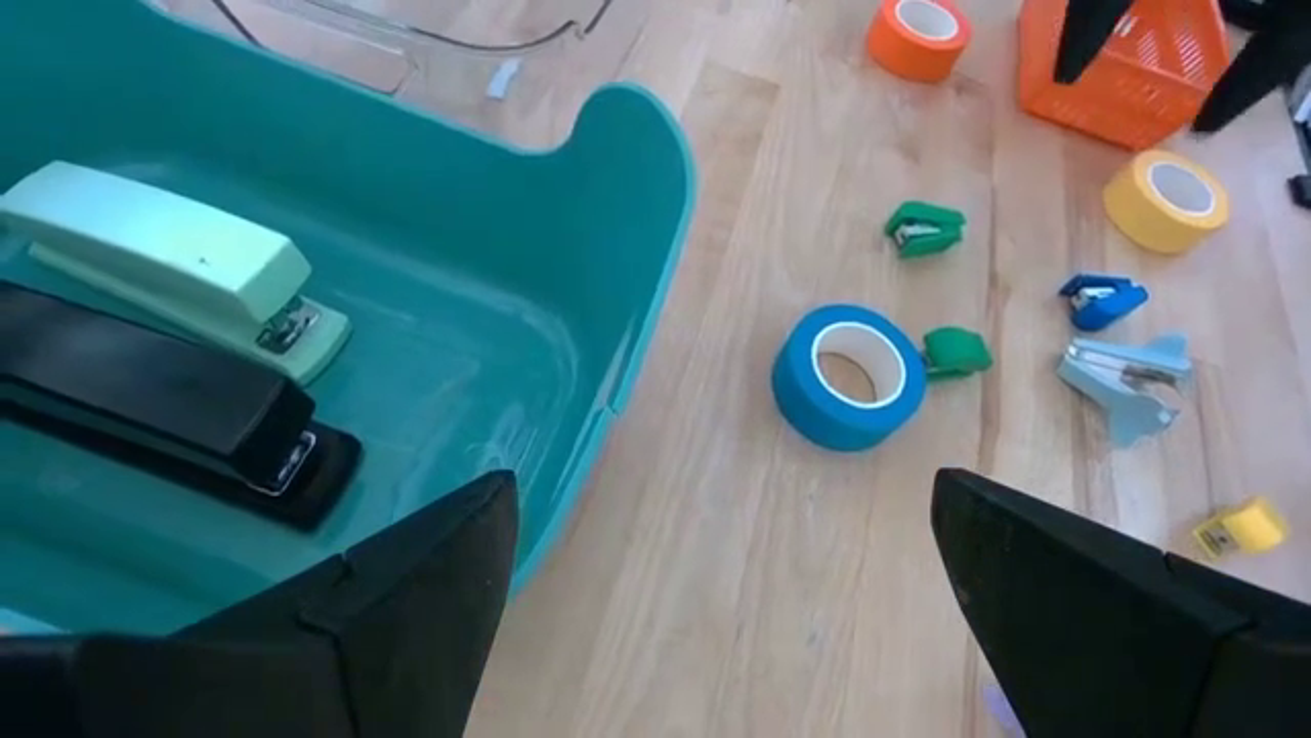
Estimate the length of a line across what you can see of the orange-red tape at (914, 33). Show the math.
True span ≈ 6.1 cm
Opposite edges: (867, 42), (967, 42)
Apparent span = 967 - 867 = 100 px
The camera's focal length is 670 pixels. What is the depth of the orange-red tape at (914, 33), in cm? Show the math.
Depth = focal length · true span / apparent span = 670 · 6.1 / 100 = 40.9 cm
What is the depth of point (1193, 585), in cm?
6.6
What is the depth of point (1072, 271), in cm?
36.8
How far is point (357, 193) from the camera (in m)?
0.270
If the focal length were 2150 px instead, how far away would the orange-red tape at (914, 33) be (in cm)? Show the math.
Depth = focal length · true span / apparent span = 2150 · 6.1 / 100 = 131.2 cm
